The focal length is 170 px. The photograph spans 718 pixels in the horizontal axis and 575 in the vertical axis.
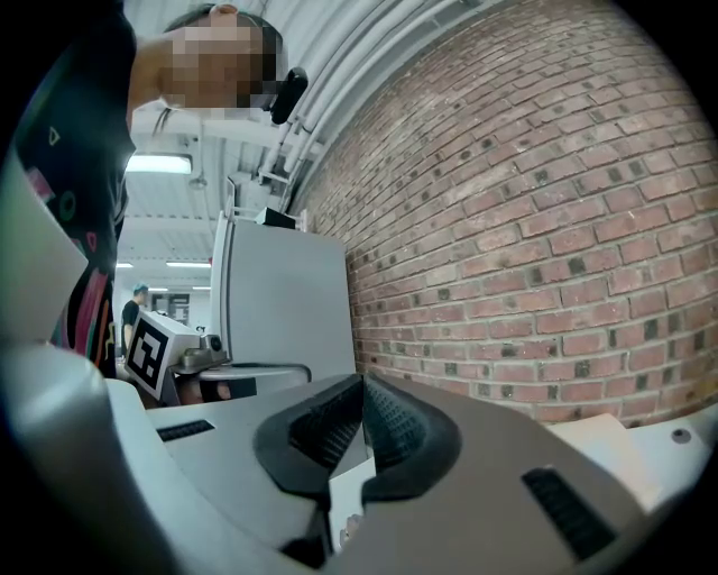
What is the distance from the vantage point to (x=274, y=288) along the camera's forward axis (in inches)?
23.96

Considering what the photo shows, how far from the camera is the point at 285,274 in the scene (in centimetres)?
64.4

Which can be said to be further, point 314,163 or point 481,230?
point 314,163

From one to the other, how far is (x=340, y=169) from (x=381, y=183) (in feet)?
1.82

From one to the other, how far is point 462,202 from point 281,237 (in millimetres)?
686

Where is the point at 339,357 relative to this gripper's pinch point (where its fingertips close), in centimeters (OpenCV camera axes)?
(-9.3, 25.4, 61.7)

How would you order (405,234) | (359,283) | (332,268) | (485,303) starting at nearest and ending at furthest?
(485,303) → (405,234) → (332,268) → (359,283)

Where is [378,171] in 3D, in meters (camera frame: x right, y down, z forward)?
(0.086, -0.601, 0.771)

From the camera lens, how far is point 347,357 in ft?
2.46

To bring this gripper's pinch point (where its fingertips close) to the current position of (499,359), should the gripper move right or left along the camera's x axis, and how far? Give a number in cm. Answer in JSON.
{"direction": "right", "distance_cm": 38.5}

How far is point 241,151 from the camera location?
4.554 ft

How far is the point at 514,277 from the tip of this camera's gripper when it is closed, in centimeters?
48.3

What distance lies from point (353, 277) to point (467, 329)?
0.60 meters

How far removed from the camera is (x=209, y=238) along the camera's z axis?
2570 millimetres

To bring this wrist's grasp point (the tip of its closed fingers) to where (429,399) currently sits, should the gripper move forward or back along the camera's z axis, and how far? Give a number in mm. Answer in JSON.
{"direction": "back", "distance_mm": 36}

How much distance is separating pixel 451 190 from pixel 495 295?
367mm

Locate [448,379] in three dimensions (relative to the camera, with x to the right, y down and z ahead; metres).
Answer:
(0.283, 0.296, 0.486)

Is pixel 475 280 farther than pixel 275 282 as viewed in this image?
No

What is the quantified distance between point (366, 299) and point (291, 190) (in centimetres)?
172.1

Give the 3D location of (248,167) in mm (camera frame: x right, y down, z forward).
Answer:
(-1414, -1508, 1635)

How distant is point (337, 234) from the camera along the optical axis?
1077 millimetres

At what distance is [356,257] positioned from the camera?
0.90 meters

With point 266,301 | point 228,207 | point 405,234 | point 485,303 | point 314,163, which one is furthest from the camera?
point 314,163

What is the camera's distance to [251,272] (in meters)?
0.56

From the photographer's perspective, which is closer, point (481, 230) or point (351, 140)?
point (481, 230)

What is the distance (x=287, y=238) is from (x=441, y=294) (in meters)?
0.63

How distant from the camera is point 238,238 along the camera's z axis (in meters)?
0.55
